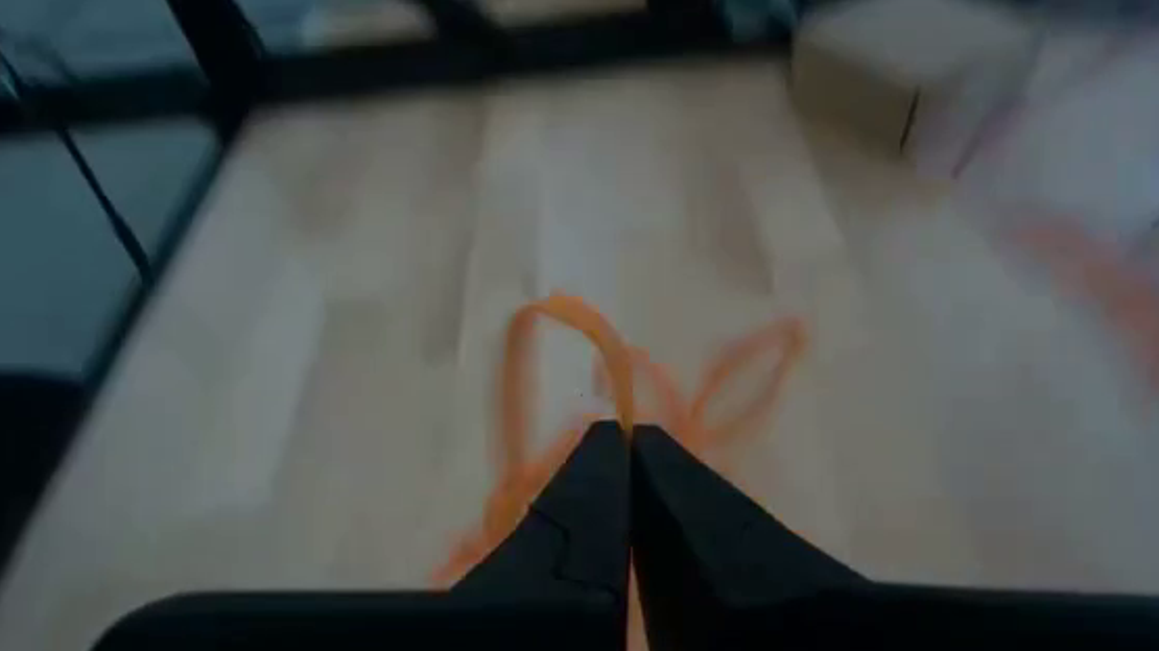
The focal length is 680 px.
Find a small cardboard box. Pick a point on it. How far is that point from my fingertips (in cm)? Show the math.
Where the fingertips would meet: at (621, 456), depth ≈ 10.9 cm
Small cardboard box: at (913, 57), depth ≈ 40.6 cm
Forward = object depth − fingertip depth = 40.6 − 10.9 = 29.7 cm
Right of the fingertips ≈ 20.5 cm
Down from the fingertips ≈ -19.0 cm
Straight-line distance = √(forward² + right² + down²) = √(29.7² + 20.5² + (-19.0)²) = 40.8 cm
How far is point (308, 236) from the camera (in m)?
0.448
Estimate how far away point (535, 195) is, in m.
0.447
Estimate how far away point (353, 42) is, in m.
0.589
